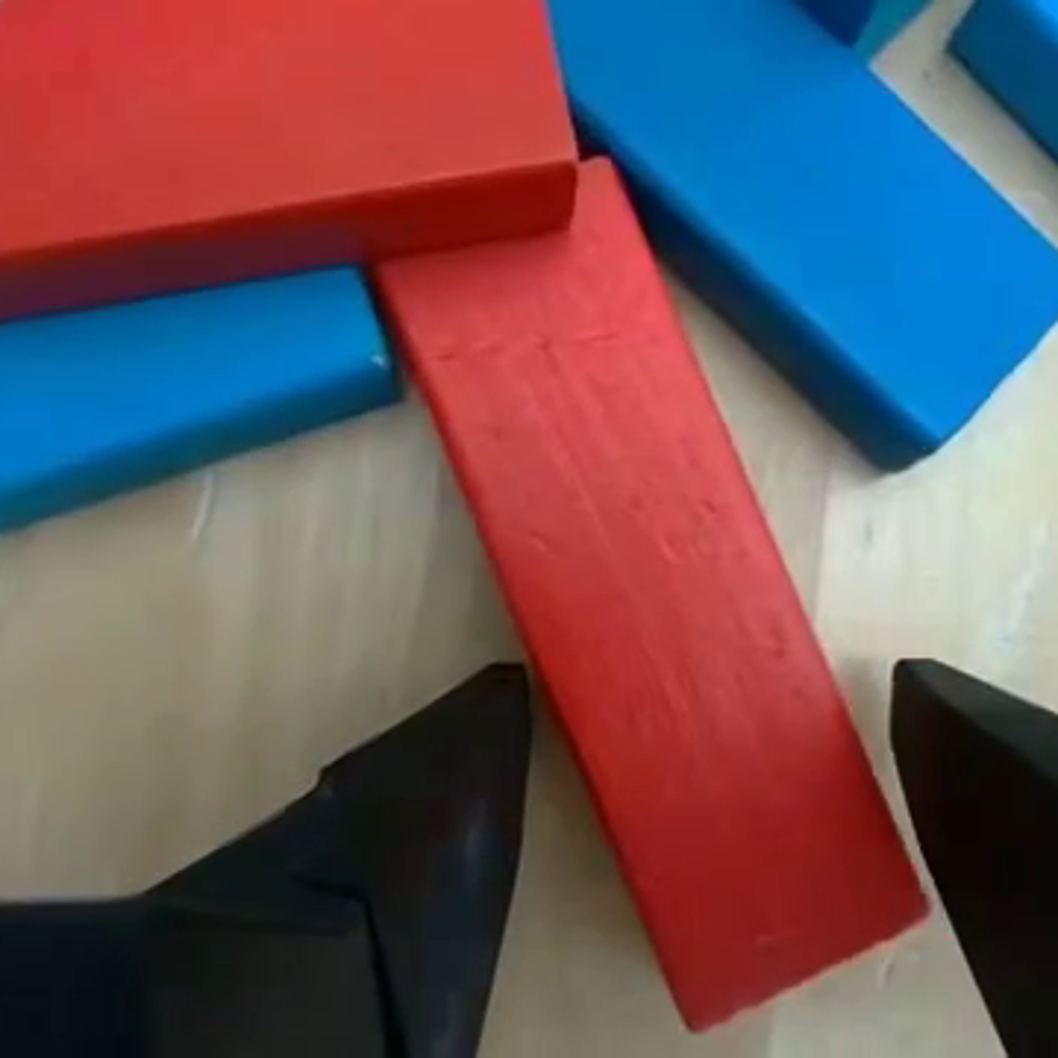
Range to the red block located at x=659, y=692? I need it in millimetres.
I'd estimate 99 millimetres.

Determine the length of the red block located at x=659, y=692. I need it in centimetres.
Roughly 8.2 centimetres at its longest.

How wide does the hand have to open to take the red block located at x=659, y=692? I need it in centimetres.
2.9 centimetres wide.

